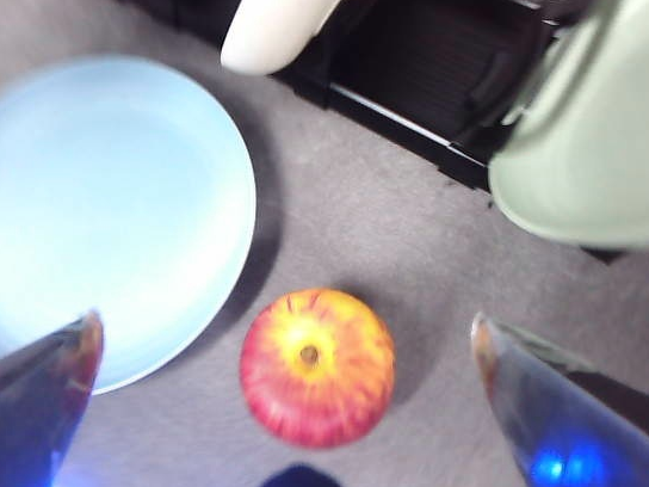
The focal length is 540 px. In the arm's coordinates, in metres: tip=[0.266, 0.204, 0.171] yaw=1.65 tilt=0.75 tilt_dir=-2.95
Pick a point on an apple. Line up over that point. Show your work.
Apple: pixel (315, 368)
Spot straight below the gripper: (312, 371)
Offset right in the picture ≈ 0.000 m
Offset up in the picture ≈ 0.002 m
Picture right, in the arm's axes = (cos(yaw), sin(yaw)) = (cos(1.65), sin(1.65)) = (-0.079, 0.997)
Picture up, in the arm's axes = (-sin(yaw), cos(yaw)) = (-0.997, -0.079)
Move = offset right × picture right + offset up × picture up = 0.000 × (-0.079, 0.997) + 0.002 × (-0.997, -0.079) = (-0.002, 0.000) m
Target = tip + move = (0.266, 0.204) + (-0.002, 0.000) = (0.264, 0.204) m
Distance to move = √((-0.002)² + 0.000²) = 0.002 m
Lined up before moving (within 0.02 m)? 0.002 < 0.02, so yes
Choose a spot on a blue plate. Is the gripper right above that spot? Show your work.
Blue plate: pixel (79, 220)
Spot straight below the gripper: (312, 371)
Offset right in the picture ≈ -0.142 m
Offset up in the picture ≈ 0.095 m
Picture right, in the arm's axes = (cos(yaw), sin(yaw)) = (cos(1.65), sin(1.65)) = (-0.079, 0.997)
Picture up, in the arm's axes = (-sin(yaw), cos(yaw)) = (-0.997, -0.079)
Move = offset right × picture right + offset up × picture up = -0.142 × (-0.079, 0.997) + 0.095 × (-0.997, -0.079) = (-0.083, -0.149) m
Target = tip + move = (0.266, 0.204) + (-0.083, -0.149) = (0.183, 0.055) m
Distance to move = √((-0.083)² + (-0.149)²) = 0.171 m
Lined up (within 0.02 m)? 0.171 ≥ 0.02, so no
